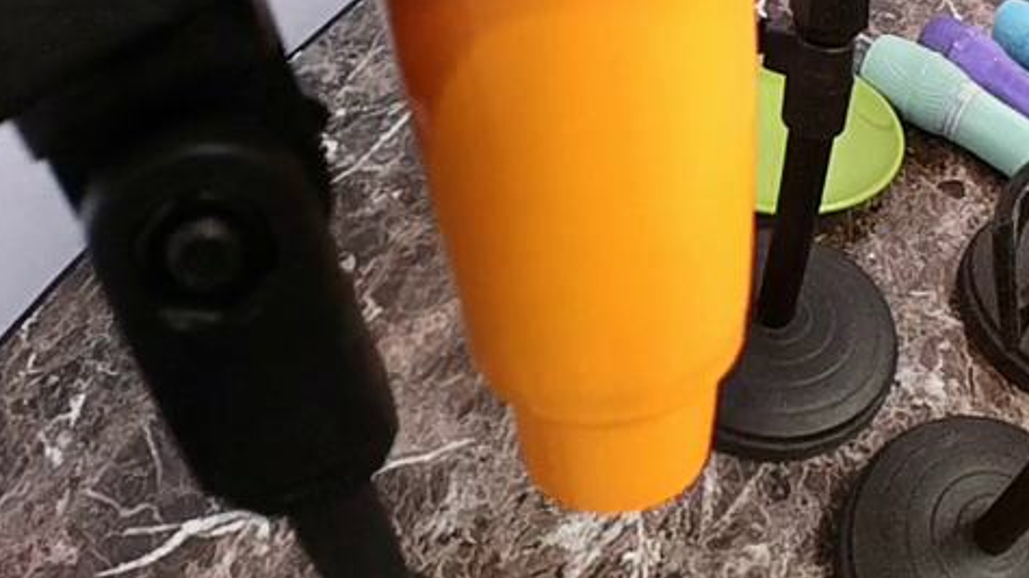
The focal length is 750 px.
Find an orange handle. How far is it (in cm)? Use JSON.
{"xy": [592, 191], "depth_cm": 5.9}
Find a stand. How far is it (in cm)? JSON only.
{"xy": [375, 570], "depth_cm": 8.8}
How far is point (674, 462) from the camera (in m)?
0.081
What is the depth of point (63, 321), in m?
0.394
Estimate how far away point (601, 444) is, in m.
0.077
